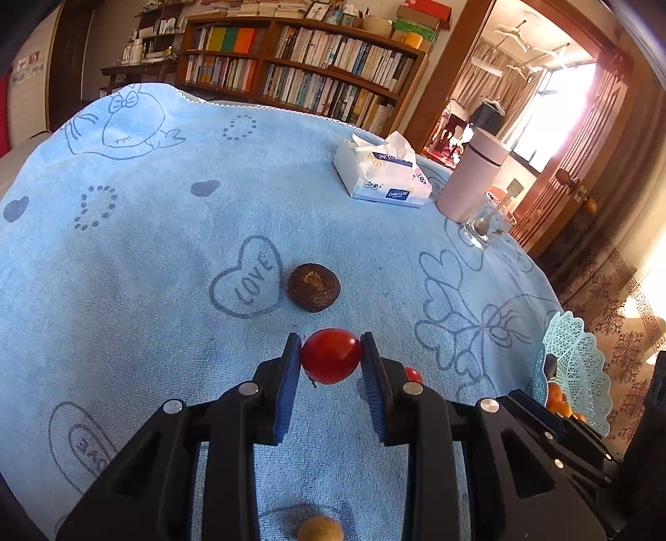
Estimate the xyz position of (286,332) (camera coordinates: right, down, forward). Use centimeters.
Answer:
(-3.2, 4.1, 17.8)

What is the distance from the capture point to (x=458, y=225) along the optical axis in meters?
0.381

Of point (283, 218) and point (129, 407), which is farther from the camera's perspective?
point (283, 218)

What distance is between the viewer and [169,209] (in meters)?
0.202

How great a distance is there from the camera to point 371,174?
0.296 meters

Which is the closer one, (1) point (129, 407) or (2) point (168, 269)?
(1) point (129, 407)

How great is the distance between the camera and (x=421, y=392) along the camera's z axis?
7.4 cm

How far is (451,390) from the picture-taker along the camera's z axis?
0.615 ft

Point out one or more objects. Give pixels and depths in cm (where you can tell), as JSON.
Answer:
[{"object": "small tan fruit", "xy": [319, 529]}, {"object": "red cherry tomato", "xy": [330, 361], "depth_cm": 11.4}, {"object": "dark brown round fruit", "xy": [314, 285], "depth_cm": 18.7}]

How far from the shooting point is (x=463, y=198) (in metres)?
0.353

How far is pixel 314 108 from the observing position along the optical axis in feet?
3.804

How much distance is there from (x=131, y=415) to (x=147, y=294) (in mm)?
88

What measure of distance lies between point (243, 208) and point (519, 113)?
4.805 metres

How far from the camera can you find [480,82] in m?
3.062

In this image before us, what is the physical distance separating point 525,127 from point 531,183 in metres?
1.338

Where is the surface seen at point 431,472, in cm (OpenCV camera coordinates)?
(2.3, 4.6, 4.3)

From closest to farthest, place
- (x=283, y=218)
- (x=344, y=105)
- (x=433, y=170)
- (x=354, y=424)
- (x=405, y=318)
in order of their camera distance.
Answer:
(x=354, y=424)
(x=405, y=318)
(x=283, y=218)
(x=433, y=170)
(x=344, y=105)

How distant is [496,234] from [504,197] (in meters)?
0.083
